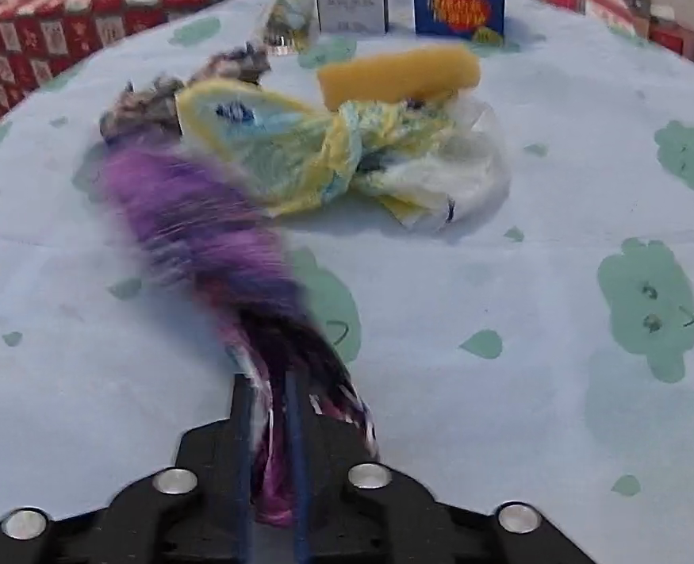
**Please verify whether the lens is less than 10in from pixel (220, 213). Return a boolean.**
True

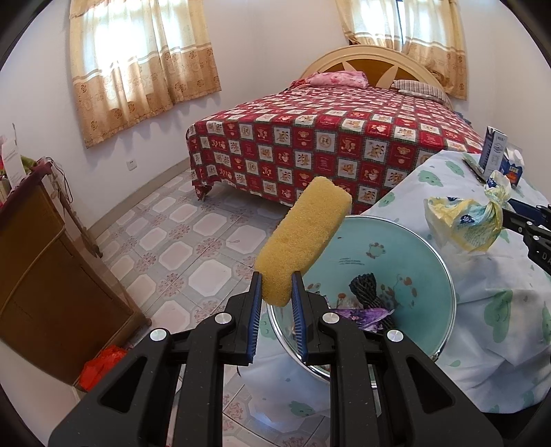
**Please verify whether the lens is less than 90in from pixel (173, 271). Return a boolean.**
True

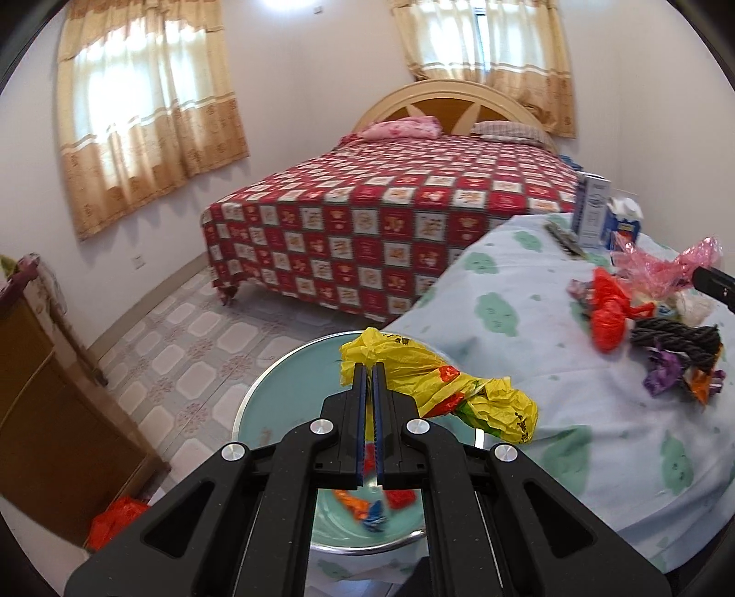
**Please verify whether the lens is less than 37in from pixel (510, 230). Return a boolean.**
True

